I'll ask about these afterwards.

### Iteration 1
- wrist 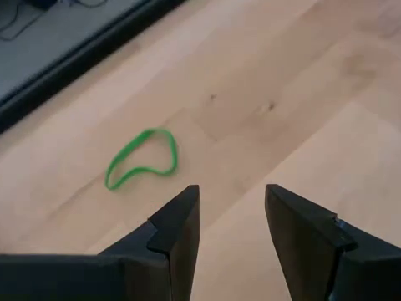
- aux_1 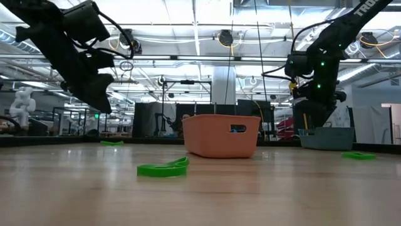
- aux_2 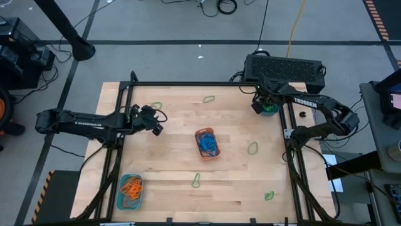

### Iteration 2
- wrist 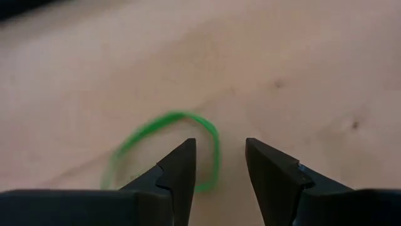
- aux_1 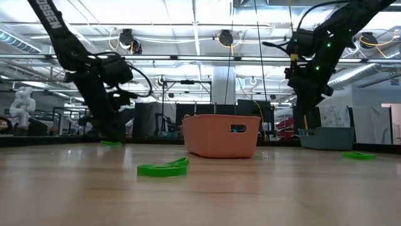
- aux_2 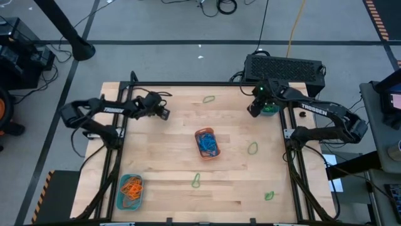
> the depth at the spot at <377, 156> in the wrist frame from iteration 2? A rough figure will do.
12 cm from the camera.
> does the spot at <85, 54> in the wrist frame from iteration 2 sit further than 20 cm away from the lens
no
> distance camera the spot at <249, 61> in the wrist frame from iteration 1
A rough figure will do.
About 25 cm.
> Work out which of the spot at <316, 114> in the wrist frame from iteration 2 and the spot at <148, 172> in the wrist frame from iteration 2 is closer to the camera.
The spot at <148, 172> in the wrist frame from iteration 2 is the nearer one.
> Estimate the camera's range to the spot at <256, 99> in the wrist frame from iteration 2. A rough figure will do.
Around 13 cm.
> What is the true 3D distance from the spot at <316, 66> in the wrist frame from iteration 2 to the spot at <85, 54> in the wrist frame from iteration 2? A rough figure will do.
About 15 cm, straight-line.
